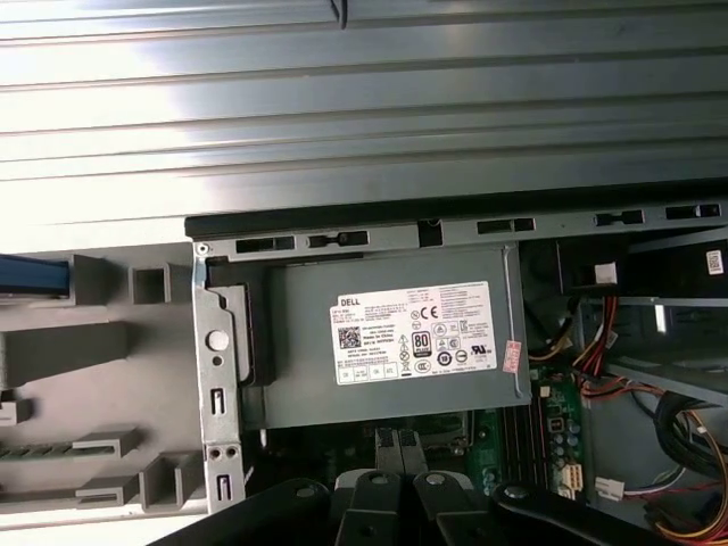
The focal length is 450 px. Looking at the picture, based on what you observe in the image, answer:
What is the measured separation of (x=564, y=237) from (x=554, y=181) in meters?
0.191

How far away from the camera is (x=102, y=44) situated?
0.377 m

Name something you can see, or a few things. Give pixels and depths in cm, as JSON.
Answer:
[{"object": "blue strip", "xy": [23, 275], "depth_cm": 28.3}, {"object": "power supply", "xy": [387, 340], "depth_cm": 21.7}, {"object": "pale grey moulded fixture", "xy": [102, 340], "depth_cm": 32.8}]

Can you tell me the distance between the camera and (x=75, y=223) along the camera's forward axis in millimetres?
372

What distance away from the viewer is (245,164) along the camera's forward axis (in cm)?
37.7

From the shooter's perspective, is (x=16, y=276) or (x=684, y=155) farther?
(x=684, y=155)

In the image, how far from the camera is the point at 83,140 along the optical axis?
0.374 metres

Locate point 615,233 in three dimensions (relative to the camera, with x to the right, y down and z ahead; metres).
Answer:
(0.122, -0.022, 0.216)

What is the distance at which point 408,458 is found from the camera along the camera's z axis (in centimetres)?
13.3

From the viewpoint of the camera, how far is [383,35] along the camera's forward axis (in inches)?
15.07

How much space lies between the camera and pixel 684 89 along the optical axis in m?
0.389

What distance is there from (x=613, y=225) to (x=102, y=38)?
418 millimetres

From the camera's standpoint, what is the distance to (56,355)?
0.892 feet

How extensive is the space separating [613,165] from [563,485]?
26.9 cm

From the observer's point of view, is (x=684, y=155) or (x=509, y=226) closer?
(x=509, y=226)

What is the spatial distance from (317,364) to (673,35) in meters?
0.426

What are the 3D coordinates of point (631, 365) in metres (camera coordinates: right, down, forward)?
(0.192, 0.062, 0.319)
